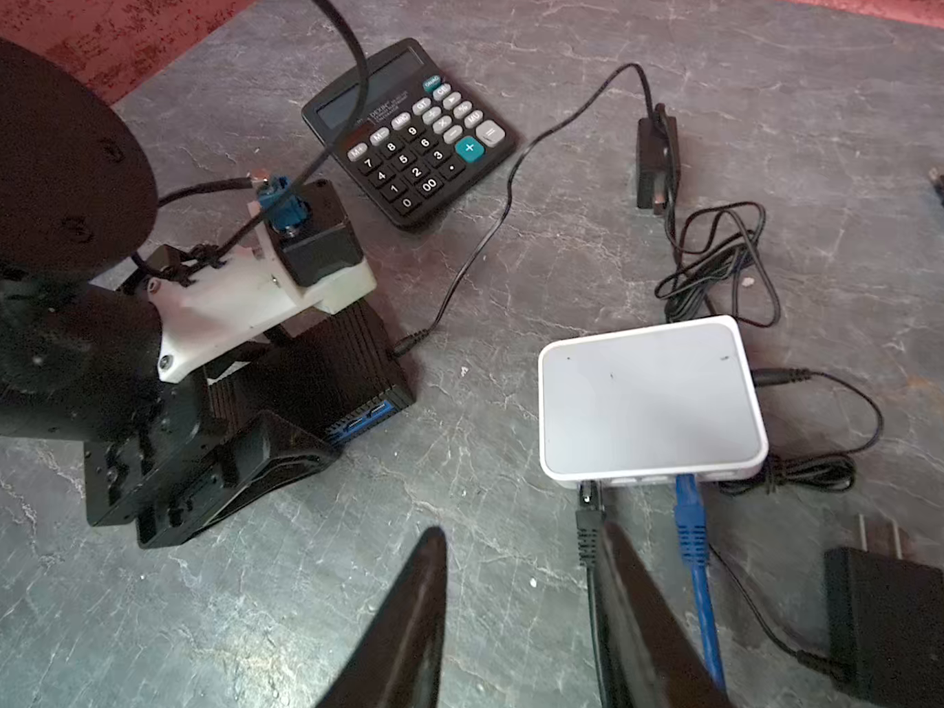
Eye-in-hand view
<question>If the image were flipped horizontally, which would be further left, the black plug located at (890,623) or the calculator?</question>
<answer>the black plug</answer>
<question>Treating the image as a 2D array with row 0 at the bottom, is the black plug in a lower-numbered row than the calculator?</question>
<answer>yes</answer>
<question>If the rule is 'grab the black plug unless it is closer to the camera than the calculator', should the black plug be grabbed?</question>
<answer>no</answer>
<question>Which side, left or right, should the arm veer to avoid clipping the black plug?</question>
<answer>left</answer>
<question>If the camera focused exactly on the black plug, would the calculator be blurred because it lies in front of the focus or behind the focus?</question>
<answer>behind the focus</answer>
